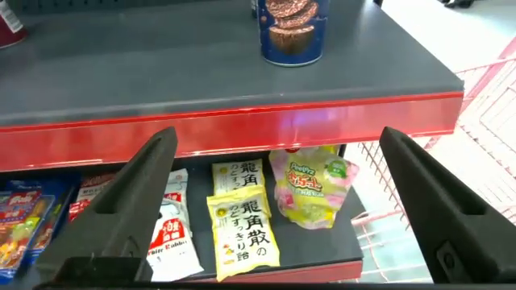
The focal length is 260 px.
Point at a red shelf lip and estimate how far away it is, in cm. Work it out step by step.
Pixel: (92, 142)
Edges: (229, 109), (233, 152)
Size in the image = sqrt((233 - 229)^2 + (152 - 109)^2) = 43 px
Physical size ≈ 4.1 cm
Depth = focal length * physical size / size in the image = 260 * 4.1 / 43 = 24.8 cm
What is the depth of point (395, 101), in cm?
24.5
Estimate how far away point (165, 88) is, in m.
0.240
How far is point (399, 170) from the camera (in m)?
0.105
